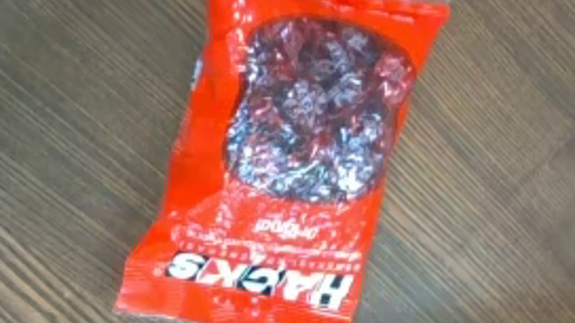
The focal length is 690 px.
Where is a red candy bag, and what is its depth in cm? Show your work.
Position in the image: (244, 267)
Opposite edges: (179, 129), (384, 183)
Size in the image = √((384 - 179)² + (183 - 129)²) = 212 px
True size ≈ 9.3 cm
Distance from the camera = focal length × true size / size in the image = 690 × 9.3 / 212 = 30.3 cm
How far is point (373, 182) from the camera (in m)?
0.30
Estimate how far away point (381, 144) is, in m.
0.30
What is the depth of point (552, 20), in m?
0.33
